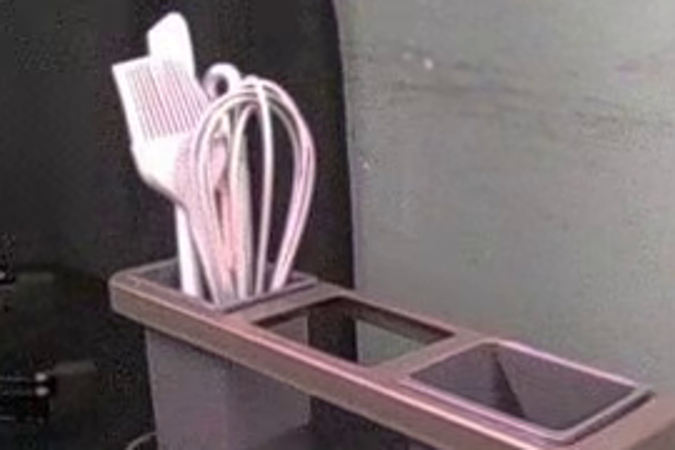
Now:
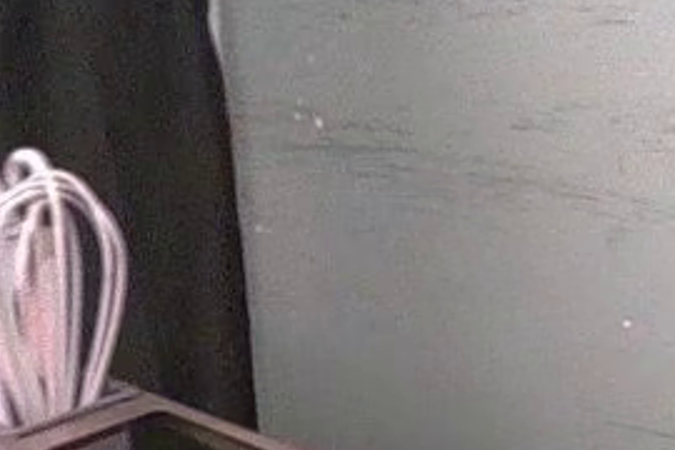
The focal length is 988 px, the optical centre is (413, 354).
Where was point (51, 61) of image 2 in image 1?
[177, 0]
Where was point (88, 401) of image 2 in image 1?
[277, 287]
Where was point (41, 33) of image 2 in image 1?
out of view
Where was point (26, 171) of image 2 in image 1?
[223, 83]
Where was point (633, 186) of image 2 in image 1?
out of view
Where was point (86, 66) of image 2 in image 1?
[209, 5]
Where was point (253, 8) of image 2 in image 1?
out of view
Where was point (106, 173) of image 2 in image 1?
hidden
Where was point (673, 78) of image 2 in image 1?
out of view
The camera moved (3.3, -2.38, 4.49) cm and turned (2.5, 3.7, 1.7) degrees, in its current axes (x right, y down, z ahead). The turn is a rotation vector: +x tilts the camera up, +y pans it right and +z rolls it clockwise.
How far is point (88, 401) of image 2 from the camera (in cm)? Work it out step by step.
Match in image 1: (277, 287)
Lens distortion: small
With the camera's turn undone = (277, 287) rotated by (-2.5, -3.7, -1.7) degrees = (210, 335)
Parallax in x = 210 - 88 = 122 px
Pixels from centre = 210 - 413 = -203 px
Depth = (focal length * move right - pixels from centre * move ahead) / parallax = (988 * 3.3 - (-203) * 4.49) / 122 = (3260.4 - (-911.47)) / 122 = 4171.87 / 122 = 34.2 cm
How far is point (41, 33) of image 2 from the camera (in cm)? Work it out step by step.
Match in image 1: out of view, so can't triangulate
Estimated depth: about 87.4 cm
